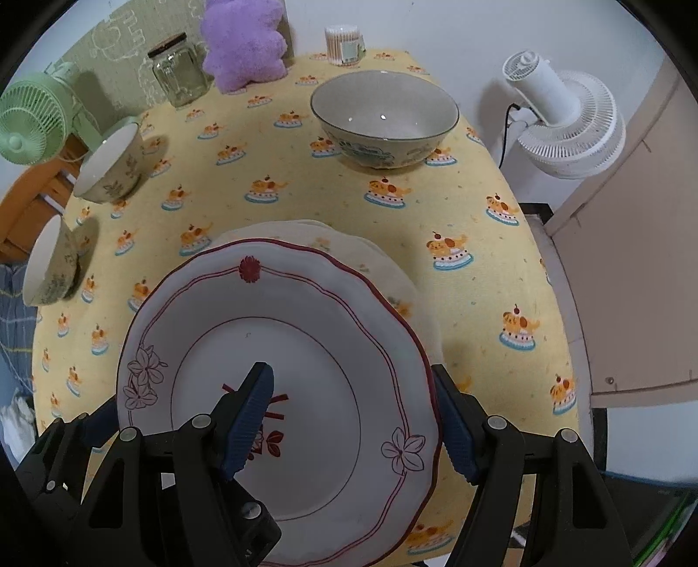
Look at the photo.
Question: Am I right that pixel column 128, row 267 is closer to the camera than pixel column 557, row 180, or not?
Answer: Yes.

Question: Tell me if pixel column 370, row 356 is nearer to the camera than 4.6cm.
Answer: No.

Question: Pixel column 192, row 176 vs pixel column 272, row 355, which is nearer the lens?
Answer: Pixel column 272, row 355.

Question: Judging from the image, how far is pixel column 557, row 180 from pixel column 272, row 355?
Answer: 122.2cm.

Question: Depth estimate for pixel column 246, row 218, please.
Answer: 22.7cm.

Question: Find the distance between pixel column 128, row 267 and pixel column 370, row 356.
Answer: 28.0cm.

